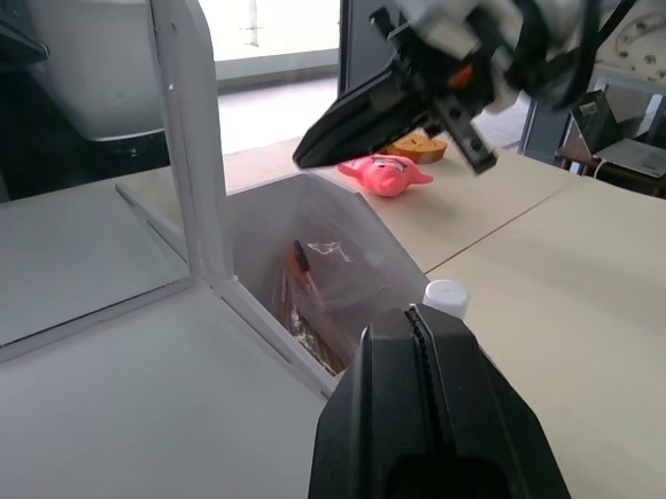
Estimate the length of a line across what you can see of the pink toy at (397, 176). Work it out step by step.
Physical size ≈ 10.9 cm
Endpoints: (349, 176), (431, 176)
Size in the image = 431 - 349 = 82 px
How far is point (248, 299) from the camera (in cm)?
20.4
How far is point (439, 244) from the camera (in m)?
0.507
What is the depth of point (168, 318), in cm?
19.9
